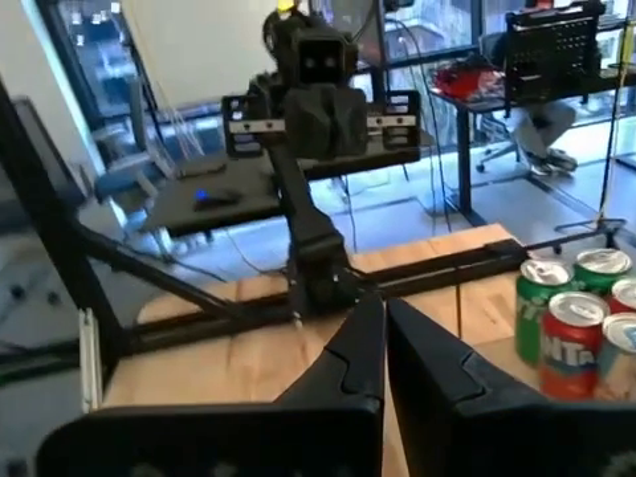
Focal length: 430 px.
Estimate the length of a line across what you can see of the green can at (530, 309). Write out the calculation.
Real size: about 11.2 cm
Opposite edges: (515, 344), (554, 260)
Size in the image = sqrt((554 - 515)^2 + (344 - 260)^2) = 93 px
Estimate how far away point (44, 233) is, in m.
0.606
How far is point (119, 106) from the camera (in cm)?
330.8
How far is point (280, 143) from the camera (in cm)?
41.1
